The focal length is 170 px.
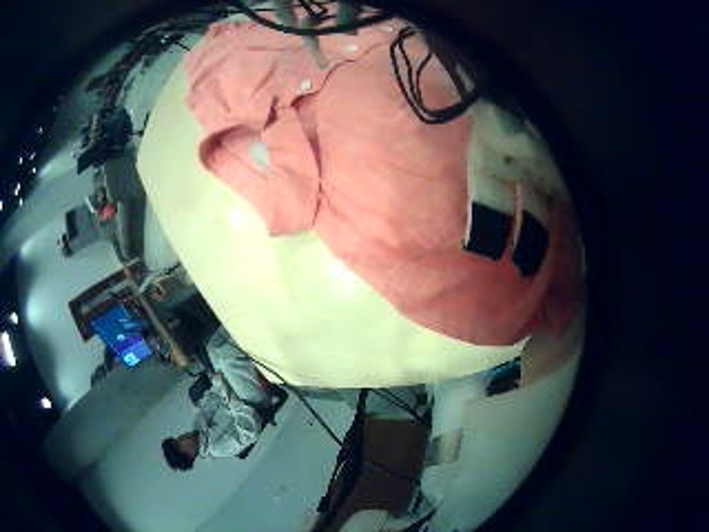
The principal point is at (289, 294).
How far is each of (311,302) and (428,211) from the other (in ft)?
0.544

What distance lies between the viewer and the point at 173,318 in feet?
5.686

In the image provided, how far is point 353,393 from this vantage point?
556 millimetres

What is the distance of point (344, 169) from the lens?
0.119 metres

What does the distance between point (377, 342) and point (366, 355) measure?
0.106 ft

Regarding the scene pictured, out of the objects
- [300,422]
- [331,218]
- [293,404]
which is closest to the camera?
[331,218]

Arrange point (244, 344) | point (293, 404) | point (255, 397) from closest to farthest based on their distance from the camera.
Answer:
point (244, 344) < point (255, 397) < point (293, 404)

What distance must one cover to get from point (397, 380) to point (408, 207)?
235 millimetres

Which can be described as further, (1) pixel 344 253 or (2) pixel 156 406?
(2) pixel 156 406

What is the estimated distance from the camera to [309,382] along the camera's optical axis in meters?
0.330

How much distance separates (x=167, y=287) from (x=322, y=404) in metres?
2.709

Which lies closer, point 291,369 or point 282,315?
point 282,315

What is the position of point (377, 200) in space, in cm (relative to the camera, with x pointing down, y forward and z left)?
(-8.1, 11.9, -7.5)

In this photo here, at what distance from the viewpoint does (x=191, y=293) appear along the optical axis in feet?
3.422

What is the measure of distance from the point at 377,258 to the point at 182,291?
1.196m

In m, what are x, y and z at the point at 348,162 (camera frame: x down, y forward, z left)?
(-0.115, 0.114, -0.051)

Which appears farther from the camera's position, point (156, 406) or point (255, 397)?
point (156, 406)

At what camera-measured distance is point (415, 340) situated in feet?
0.544

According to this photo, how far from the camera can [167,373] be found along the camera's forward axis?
71.68 inches

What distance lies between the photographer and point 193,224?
26.8 centimetres

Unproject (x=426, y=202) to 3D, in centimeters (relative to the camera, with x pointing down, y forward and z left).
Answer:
(-7.3, 9.6, -10.8)

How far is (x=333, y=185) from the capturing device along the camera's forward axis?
0.130 meters

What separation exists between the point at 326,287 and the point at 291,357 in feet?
0.602
